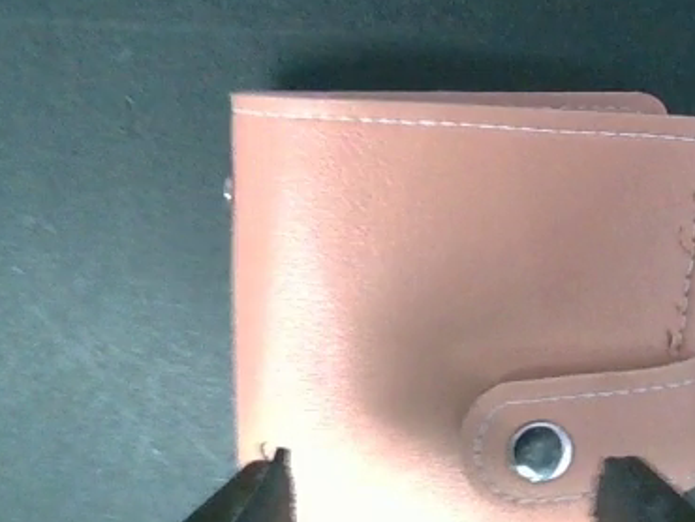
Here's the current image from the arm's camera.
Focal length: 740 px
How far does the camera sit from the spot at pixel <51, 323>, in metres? 0.149
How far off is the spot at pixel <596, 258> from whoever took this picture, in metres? 0.109
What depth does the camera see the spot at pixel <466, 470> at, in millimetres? 111
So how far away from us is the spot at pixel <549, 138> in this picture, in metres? 0.106
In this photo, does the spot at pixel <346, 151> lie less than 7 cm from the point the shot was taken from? nope
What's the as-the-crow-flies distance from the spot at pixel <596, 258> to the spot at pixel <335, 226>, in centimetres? 4.0
